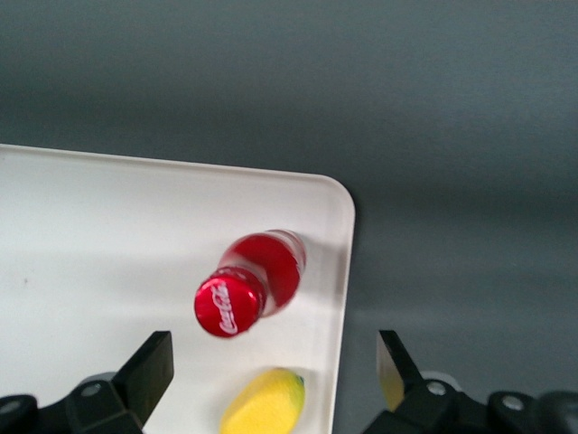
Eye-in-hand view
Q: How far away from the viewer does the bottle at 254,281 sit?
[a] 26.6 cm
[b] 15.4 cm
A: b
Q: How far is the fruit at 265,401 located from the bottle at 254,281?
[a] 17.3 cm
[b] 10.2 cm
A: a
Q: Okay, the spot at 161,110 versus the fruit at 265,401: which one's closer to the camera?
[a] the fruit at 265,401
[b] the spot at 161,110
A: a
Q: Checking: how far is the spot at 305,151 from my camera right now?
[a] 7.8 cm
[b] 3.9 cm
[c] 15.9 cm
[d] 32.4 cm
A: d
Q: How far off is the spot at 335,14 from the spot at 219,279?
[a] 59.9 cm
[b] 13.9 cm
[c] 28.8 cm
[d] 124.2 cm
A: c
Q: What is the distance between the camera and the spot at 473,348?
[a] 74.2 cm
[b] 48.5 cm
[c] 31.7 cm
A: c
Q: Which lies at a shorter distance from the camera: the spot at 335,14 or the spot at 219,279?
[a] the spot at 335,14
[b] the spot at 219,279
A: b
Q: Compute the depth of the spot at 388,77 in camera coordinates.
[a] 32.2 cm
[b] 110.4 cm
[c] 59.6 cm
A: a
